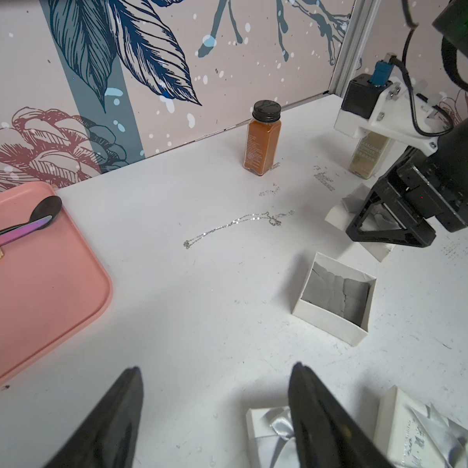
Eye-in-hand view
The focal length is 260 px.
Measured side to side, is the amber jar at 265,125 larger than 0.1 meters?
No
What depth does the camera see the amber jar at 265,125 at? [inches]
15.9
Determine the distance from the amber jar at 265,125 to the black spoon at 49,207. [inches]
13.3
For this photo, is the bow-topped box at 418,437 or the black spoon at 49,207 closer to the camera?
bow-topped box
